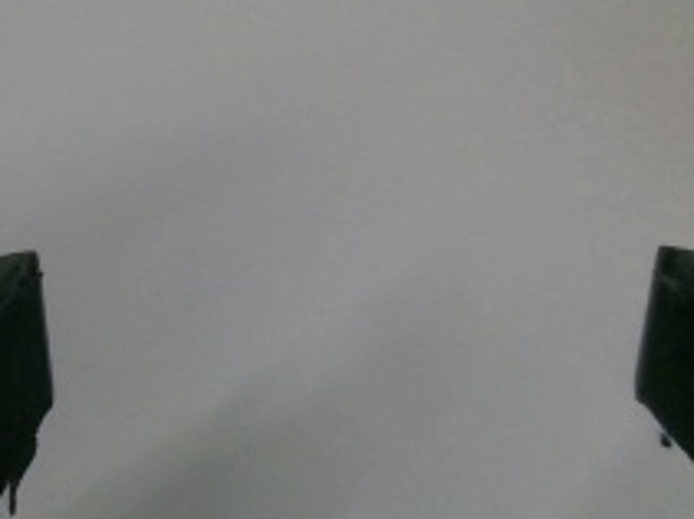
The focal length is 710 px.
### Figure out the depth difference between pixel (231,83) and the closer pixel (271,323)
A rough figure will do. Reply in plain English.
0.04 m more distance.

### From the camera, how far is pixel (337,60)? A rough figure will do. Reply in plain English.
Estimated at 0.21 m.

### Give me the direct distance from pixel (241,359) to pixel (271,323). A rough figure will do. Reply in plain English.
I'd say 0.01 m.

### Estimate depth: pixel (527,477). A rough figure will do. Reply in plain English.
Somewhere near 0.14 m.

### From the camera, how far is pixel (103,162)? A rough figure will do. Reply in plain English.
It's about 0.17 m away.

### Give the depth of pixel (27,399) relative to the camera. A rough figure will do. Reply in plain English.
It's roughly 0.08 m from the lens.

